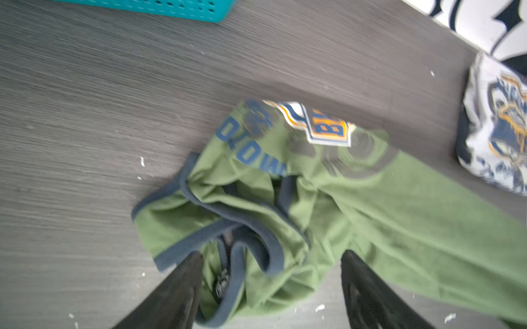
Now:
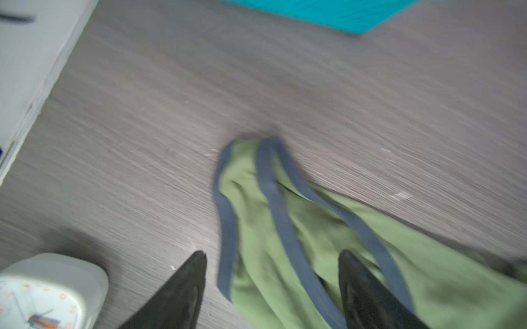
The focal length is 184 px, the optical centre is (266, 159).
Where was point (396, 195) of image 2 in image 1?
hidden
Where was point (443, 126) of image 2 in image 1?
[310, 93]
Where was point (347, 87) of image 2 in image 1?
[220, 74]
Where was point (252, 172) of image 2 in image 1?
moved
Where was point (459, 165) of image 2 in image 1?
hidden
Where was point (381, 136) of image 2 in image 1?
hidden
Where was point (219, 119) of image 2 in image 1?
[83, 136]
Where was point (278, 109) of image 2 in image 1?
[154, 110]
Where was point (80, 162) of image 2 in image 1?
out of view
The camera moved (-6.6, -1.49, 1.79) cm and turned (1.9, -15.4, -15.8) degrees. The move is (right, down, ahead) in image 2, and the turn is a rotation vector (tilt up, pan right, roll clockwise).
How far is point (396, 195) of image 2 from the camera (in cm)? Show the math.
Same point in image 1: hidden, so can't triangulate
Estimated depth ≈ 22.8 cm
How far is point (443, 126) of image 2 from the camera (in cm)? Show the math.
Same point in image 1: (310, 93)
Lens distortion: small
Without the rotation = (310, 93) rotated by (-1.9, 15.4, 15.8) degrees = (384, 115)
Parallax in x = 384 - 443 = -59 px
Pixels from centre = 384 - 266 = 118 px
Depth = (focal length * move right - pixels from centre * move ahead) / parallax = (184 * (-6.6) - 118 * 1.79) / (-59) = (-1214.4 - 211.22) / (-59) = -1425.62 / (-59) = 24.2 cm
